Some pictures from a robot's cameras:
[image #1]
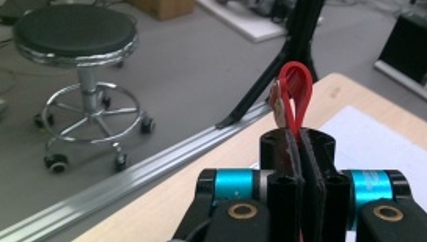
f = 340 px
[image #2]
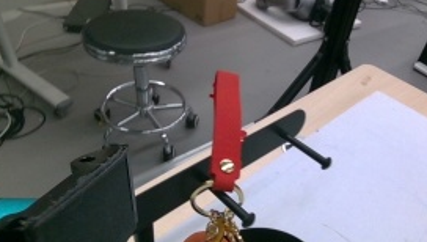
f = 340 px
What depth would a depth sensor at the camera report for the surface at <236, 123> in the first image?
1.47m
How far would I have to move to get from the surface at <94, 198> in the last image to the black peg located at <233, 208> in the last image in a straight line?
0.12m
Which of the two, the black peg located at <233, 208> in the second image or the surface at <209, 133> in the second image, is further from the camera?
the surface at <209, 133> in the second image
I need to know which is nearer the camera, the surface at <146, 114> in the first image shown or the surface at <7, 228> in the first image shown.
the surface at <7, 228> in the first image shown
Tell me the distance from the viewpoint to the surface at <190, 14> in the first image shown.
2.24m
